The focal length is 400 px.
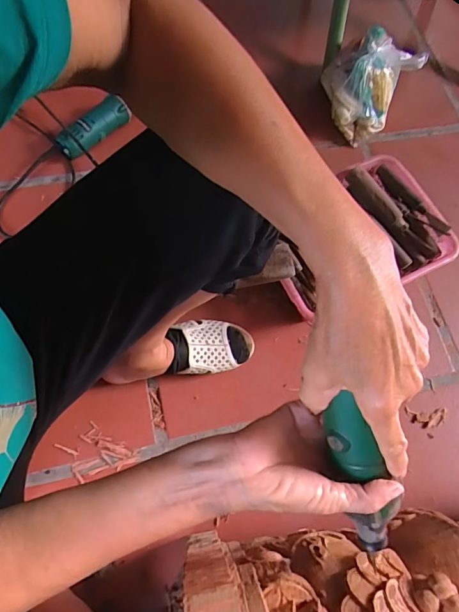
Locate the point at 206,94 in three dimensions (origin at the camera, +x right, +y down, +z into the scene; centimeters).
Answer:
(-1.4, -12.7, 24.0)

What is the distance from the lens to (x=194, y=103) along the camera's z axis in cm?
24.8

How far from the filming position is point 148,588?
0.539 metres

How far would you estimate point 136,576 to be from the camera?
1.782 feet

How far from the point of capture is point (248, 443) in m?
0.297

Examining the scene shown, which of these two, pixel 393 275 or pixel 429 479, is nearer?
pixel 393 275

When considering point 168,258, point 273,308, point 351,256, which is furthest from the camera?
point 273,308

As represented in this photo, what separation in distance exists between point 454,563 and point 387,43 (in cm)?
86.1

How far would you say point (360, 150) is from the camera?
34.24 inches

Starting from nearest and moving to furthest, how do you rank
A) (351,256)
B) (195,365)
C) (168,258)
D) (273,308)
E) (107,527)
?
1. (351,256)
2. (107,527)
3. (168,258)
4. (195,365)
5. (273,308)

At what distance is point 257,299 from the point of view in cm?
71.3

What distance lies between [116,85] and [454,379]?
2.250 ft

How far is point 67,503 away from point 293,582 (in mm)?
213

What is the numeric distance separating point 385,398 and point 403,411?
1.518 ft

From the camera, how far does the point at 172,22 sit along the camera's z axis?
229mm

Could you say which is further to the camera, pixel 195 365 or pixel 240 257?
pixel 195 365

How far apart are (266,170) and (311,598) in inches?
14.35

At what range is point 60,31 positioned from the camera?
7.57 inches

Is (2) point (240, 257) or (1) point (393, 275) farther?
(2) point (240, 257)

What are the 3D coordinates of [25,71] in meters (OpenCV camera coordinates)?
(-0.098, -0.112, 0.192)

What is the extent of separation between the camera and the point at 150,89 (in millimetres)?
253

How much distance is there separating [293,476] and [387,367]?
0.114m

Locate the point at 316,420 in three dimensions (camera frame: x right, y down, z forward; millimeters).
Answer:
(74, 97, 342)
